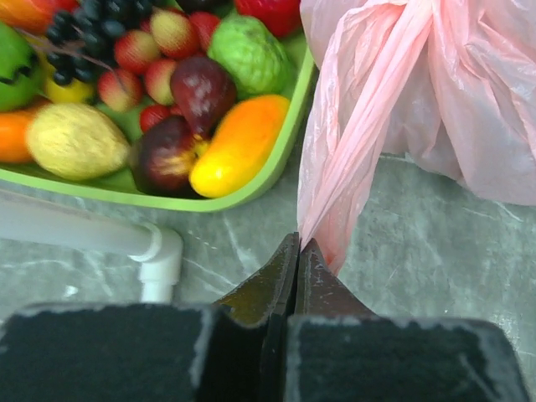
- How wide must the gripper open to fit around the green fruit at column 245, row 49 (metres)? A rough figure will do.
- 0.07 metres
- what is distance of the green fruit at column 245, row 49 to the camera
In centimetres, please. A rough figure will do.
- 30 centimetres
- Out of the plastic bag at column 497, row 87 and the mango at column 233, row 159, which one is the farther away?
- the mango
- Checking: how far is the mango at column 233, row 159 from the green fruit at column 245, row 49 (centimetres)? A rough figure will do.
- 10 centimetres
